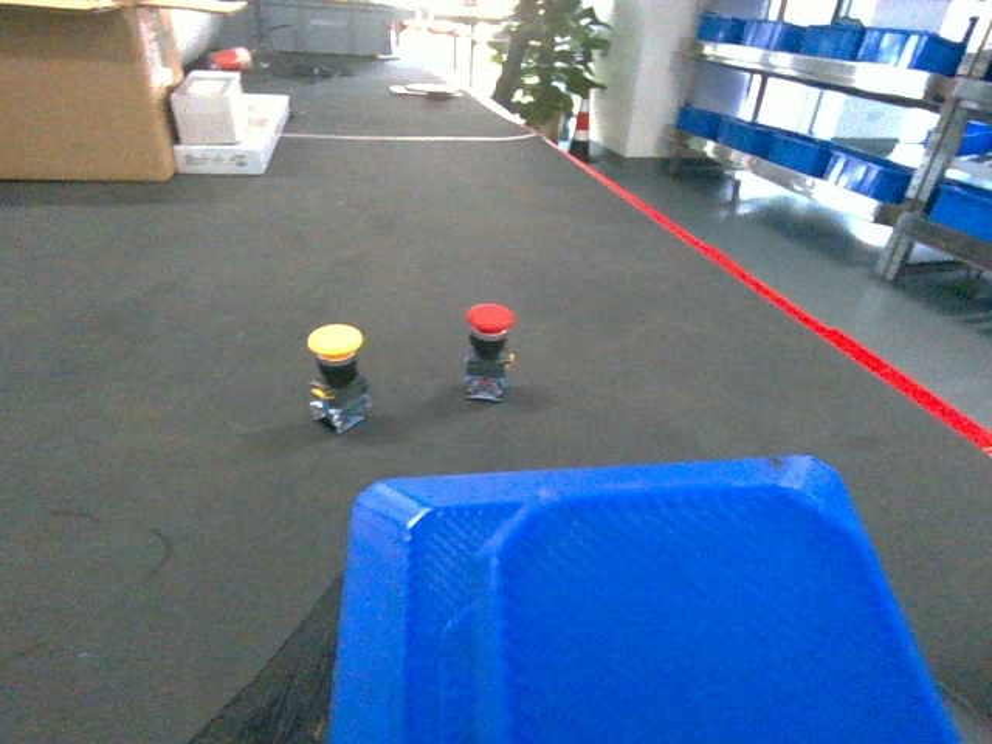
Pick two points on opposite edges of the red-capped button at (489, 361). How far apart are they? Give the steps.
Actual size ≈ 8.6 cm
Opposite edges: (487, 402), (492, 303)
Apparent size = sqrt((492 - 487)^2 + (402 - 303)^2) = 99 px
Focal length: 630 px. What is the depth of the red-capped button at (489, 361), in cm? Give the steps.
Distance = focal length * actual size / apparent size = 630 * 8.6 / 99 = 54.7 cm
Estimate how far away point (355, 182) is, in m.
1.106
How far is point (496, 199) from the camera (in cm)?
107.6
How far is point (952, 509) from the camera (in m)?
0.480
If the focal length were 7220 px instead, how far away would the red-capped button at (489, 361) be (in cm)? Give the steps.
Distance = focal length * actual size / apparent size = 7220 * 8.6 / 99 = 627.2 cm
